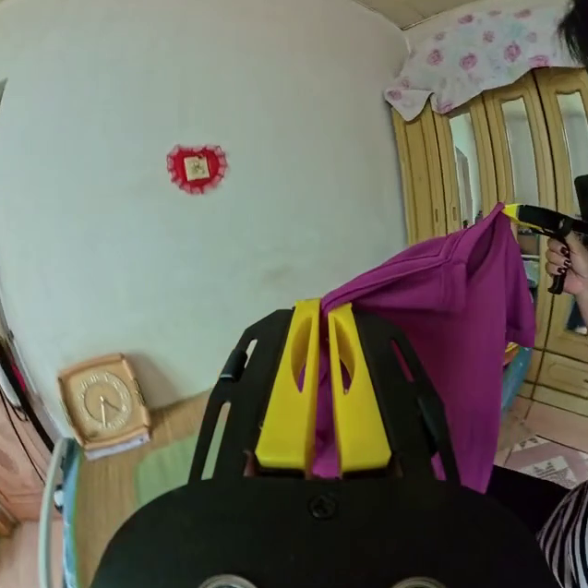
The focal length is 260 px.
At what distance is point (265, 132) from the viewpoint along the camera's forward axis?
1170 millimetres

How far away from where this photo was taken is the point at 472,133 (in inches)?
46.24

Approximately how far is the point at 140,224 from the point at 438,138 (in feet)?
5.659

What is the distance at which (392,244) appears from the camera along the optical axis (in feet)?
5.597

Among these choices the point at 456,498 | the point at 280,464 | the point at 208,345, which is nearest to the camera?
the point at 456,498

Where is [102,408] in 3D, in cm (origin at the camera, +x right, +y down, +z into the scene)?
(-81.9, 45.5, 86.0)

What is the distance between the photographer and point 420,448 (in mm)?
57

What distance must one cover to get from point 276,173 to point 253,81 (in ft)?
1.721

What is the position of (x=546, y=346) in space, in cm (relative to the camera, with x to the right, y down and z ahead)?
(151.0, 29.5, 106.9)

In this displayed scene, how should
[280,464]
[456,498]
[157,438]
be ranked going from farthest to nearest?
1. [157,438]
2. [280,464]
3. [456,498]

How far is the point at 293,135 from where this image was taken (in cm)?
124.8

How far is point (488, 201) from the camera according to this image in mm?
1215

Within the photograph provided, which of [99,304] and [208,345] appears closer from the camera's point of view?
[99,304]

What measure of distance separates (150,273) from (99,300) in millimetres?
243

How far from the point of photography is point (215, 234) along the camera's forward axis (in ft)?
3.683

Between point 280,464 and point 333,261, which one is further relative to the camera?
point 333,261

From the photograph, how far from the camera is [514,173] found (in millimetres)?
1052

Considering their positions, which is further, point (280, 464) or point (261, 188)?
point (261, 188)

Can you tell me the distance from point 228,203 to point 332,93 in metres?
0.983

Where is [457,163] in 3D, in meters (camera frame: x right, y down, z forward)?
(0.989, -0.833, 1.307)

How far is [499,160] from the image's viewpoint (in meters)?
1.088

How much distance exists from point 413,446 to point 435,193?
179.3cm

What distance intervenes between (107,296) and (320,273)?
1.047 meters
